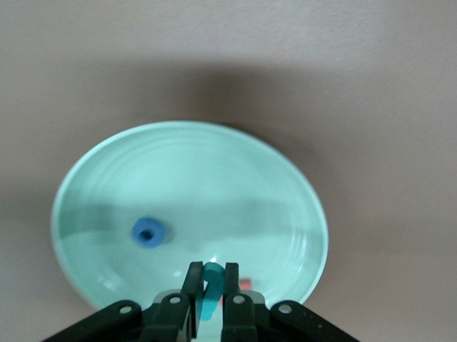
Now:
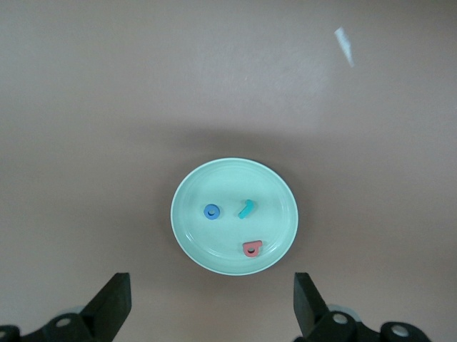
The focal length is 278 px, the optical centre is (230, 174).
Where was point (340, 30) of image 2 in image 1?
out of view
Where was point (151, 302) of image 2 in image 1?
out of view
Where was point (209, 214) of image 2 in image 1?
[144, 235]
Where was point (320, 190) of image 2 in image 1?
[373, 187]
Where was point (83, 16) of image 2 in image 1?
out of view
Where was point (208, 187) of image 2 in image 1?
[137, 184]
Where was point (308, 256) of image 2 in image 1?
[334, 298]
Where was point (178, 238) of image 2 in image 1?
[84, 284]
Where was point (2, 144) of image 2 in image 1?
out of view
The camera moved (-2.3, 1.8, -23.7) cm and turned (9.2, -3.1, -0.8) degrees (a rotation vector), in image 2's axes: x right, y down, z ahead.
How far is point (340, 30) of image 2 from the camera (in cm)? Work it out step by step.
Same point in image 1: out of view, so can't triangulate
Depth: about 37.5 cm
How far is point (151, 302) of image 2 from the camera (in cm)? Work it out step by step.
Same point in image 1: out of view, so can't triangulate
Depth: about 51.4 cm
